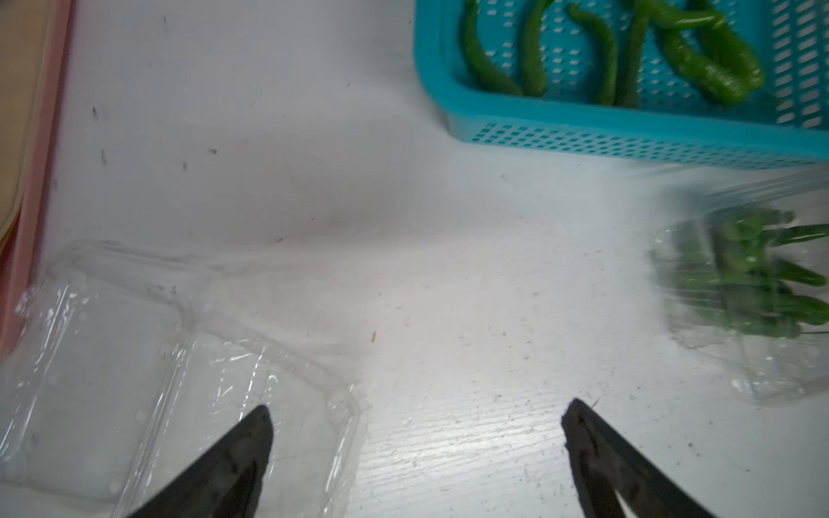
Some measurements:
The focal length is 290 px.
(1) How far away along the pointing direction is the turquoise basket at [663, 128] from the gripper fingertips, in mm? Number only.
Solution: 96
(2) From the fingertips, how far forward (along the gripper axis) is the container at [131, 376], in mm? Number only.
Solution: 92
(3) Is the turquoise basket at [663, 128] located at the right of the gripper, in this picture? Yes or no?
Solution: yes
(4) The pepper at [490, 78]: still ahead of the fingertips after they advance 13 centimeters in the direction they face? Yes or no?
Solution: yes
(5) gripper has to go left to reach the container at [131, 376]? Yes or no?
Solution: yes
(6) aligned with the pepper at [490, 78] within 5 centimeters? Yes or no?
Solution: no
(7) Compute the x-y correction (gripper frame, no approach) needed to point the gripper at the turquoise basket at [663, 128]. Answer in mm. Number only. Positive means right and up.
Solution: (127, 75)
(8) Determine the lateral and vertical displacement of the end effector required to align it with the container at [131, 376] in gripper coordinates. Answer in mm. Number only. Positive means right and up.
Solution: (-211, -86)
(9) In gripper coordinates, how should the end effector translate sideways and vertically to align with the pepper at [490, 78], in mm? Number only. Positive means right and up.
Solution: (62, 101)
